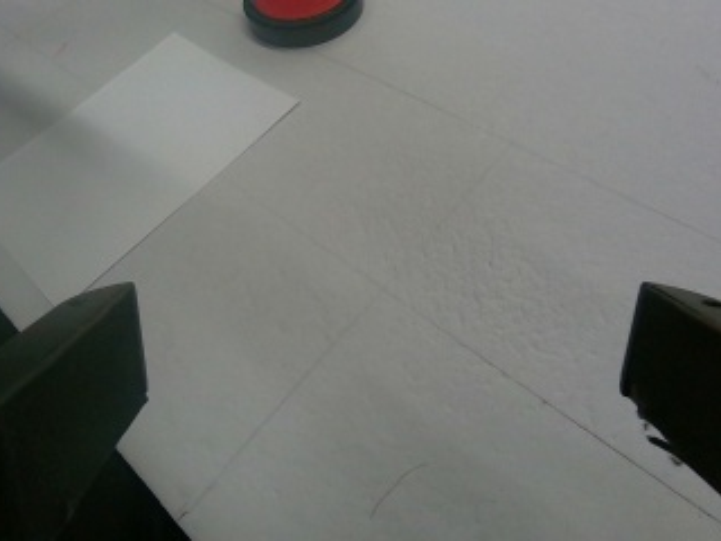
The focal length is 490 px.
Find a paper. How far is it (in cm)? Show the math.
Position in the image: (129, 147)
Opposite edges: (7, 251), (244, 74)
Size in the image = √((244 − 7)² + (251 − 74)²) = 296 px
Real size ≈ 14.6 cm
Depth = focal length × real size / size in the image = 490 × 14.6 / 296 = 24.2 cm
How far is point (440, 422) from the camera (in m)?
0.16
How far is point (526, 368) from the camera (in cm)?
16.9
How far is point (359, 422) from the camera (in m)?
0.17
